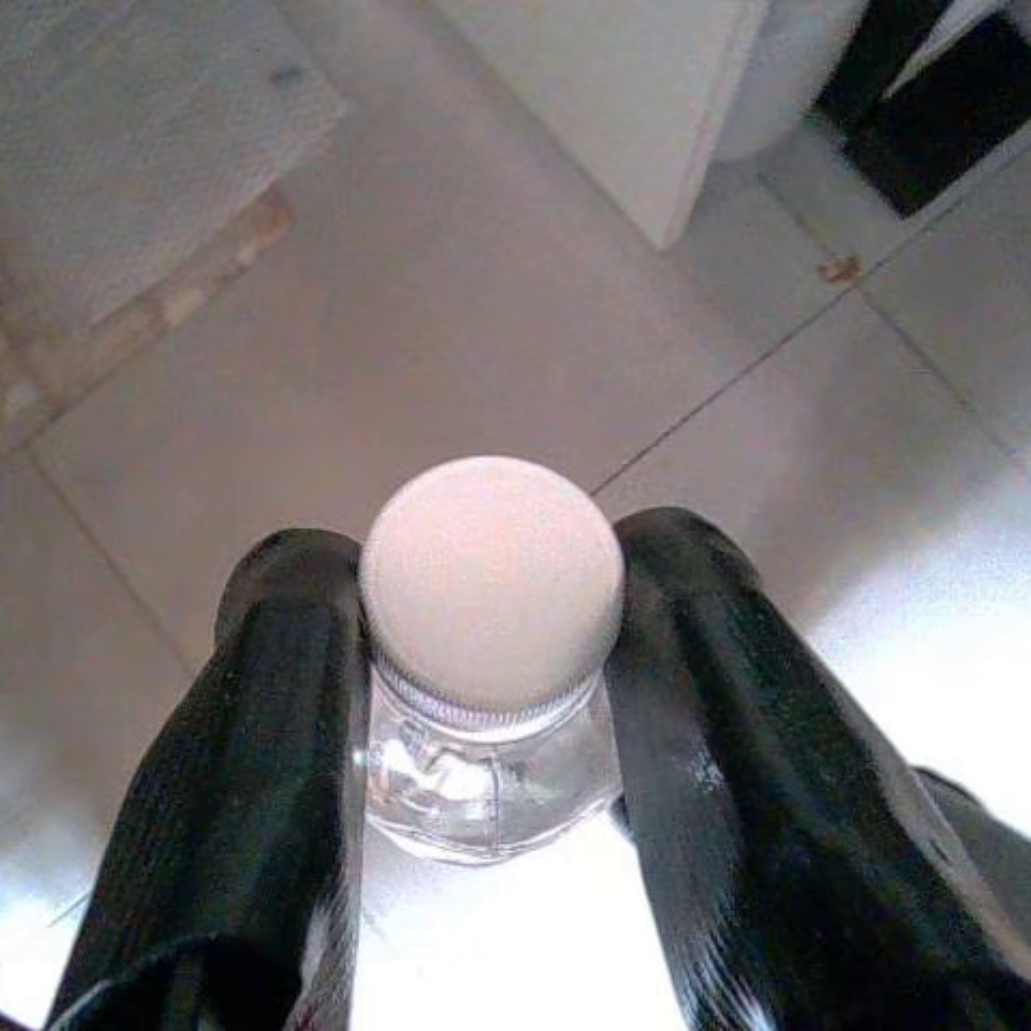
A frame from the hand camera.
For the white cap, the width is 1.0 inches.
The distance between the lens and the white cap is 3.4 inches.
